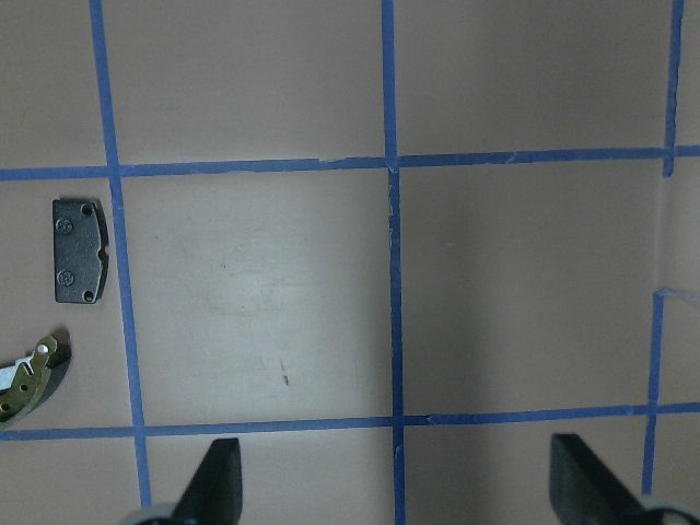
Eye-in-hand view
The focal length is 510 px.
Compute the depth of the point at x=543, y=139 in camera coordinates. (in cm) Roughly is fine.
44
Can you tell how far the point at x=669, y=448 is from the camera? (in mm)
486
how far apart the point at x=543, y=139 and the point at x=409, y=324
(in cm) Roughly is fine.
20
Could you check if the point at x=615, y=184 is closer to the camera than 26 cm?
No.
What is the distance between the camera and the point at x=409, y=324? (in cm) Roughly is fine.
46
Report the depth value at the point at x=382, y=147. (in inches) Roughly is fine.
17
